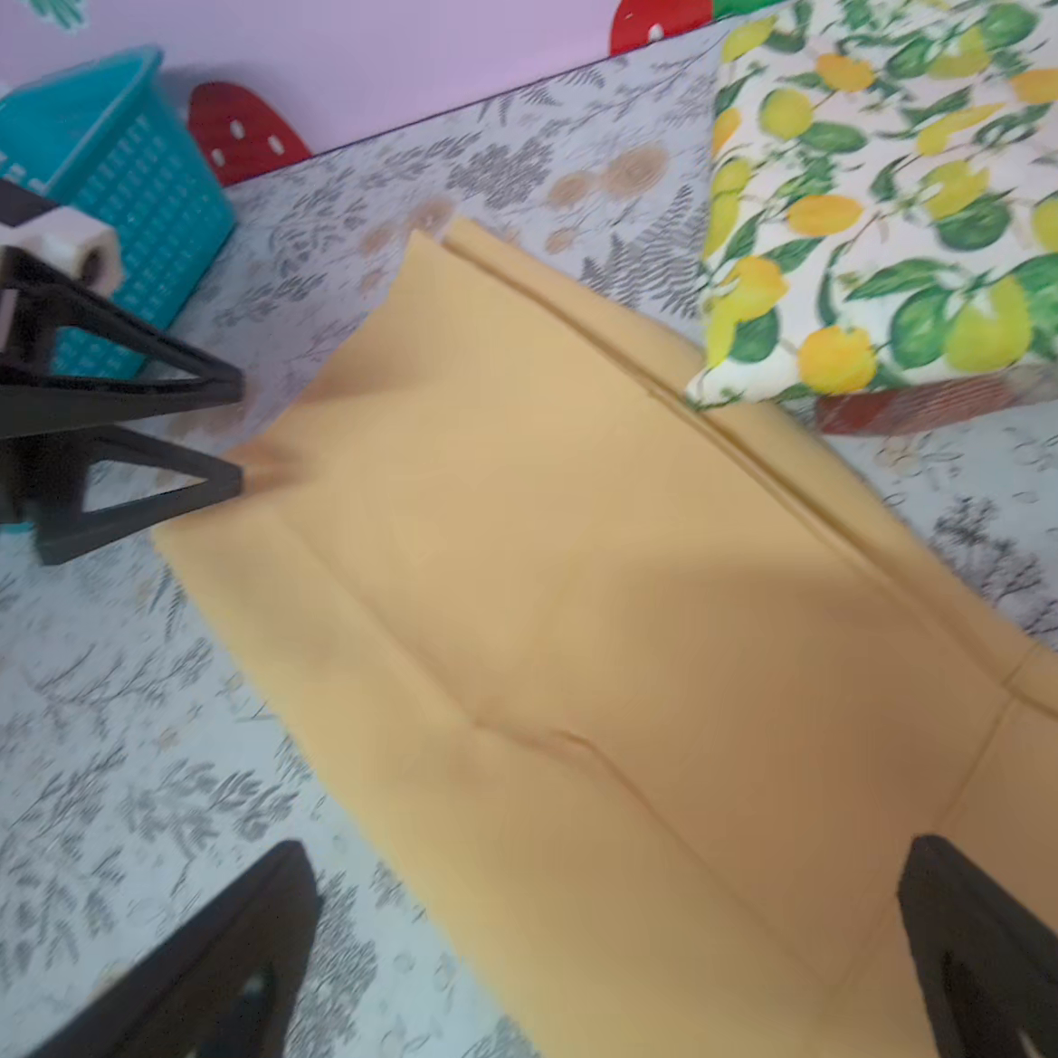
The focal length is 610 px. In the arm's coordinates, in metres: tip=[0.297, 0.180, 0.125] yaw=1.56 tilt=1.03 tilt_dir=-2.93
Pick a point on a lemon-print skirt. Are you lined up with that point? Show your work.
Lemon-print skirt: pixel (1004, 183)
Where the gripper would land if lowered straight down: (733, 888)
Offset right in the picture ≈ 0.113 m
Offset up in the picture ≈ 0.170 m
Picture right, in the arm's axes = (cos(yaw), sin(yaw)) = (cos(1.56), sin(1.56)) = (0.011, 1.000)
Picture up, in the arm's axes = (-sin(yaw), cos(yaw)) = (-1.000, 0.011)
Move = offset right × picture right + offset up × picture up = 0.113 × (0.011, 1.000) + 0.170 × (-1.000, 0.011) = (-0.169, 0.115) m
New position = tip + move = (0.297, 0.180) + (-0.169, 0.115) = (0.128, 0.295) m
Length of the move = √((-0.169)² + 0.115²) = 0.204 m
Lined up (within 0.02 m)? 0.204 ≥ 0.02, so no
